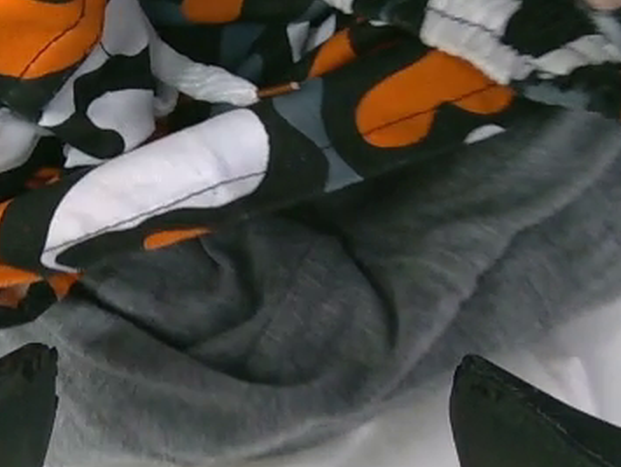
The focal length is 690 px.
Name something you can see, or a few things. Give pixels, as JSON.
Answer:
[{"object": "grey cloth", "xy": [312, 322]}]

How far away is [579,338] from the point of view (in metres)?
0.206

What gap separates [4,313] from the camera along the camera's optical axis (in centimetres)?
14.6

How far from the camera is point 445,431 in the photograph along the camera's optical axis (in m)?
0.204

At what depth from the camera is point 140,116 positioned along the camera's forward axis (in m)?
0.141

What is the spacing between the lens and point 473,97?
144mm

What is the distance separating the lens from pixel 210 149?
0.449ft

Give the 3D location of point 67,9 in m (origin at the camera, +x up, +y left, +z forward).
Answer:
(0.038, 0.042, 0.117)

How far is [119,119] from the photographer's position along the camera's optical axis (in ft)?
0.451

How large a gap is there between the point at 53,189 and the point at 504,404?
0.094 metres

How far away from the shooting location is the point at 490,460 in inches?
4.80

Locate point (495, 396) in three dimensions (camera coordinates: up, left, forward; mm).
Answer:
(-29, -33, 121)

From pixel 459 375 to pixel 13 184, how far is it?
0.333 feet

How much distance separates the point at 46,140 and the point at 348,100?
0.064 m
